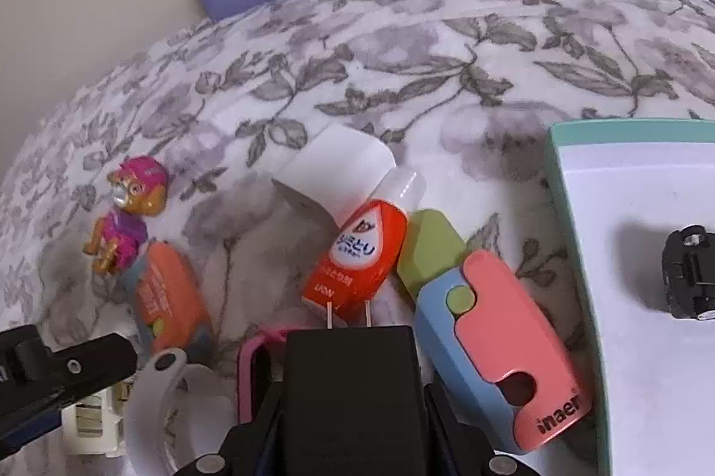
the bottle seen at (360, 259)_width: 2.5cm
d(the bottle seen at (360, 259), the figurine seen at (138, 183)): 16.3cm
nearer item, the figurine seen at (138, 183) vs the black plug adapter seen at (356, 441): The black plug adapter
